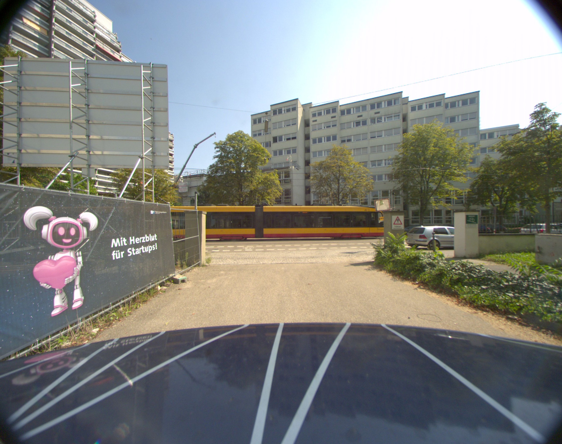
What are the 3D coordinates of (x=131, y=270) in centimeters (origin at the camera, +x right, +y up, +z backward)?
(-286, -89, -375)

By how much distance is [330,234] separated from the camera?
1917 cm

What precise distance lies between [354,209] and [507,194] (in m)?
30.5

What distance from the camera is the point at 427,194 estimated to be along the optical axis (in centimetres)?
2787

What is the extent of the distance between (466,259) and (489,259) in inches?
27.4

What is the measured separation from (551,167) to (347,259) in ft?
48.1

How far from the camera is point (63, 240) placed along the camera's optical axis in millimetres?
2615

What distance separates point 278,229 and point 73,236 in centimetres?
1629

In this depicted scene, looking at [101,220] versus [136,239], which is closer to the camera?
[101,220]

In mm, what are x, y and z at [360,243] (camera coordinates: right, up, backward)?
(6286, -1522, -15743)

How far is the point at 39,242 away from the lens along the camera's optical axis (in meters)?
2.36

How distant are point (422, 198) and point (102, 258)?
35.8 metres

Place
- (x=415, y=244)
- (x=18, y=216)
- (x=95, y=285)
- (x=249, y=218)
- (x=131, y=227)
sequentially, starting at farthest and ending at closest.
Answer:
(x=249, y=218) > (x=415, y=244) > (x=131, y=227) > (x=95, y=285) > (x=18, y=216)

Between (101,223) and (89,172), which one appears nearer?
(101,223)

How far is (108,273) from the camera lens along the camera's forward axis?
129 inches

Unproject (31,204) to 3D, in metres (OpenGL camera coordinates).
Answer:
(-2.93, 0.23, -2.30)

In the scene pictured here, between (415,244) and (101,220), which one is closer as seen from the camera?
(101,220)

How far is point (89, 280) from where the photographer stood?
293 centimetres

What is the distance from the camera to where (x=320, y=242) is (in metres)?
16.6

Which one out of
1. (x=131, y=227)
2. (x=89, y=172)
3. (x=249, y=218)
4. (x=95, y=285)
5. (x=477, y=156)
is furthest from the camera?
(x=477, y=156)

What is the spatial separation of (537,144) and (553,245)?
1256 cm

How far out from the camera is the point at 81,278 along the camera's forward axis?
2800 millimetres

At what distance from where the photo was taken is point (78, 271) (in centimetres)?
278
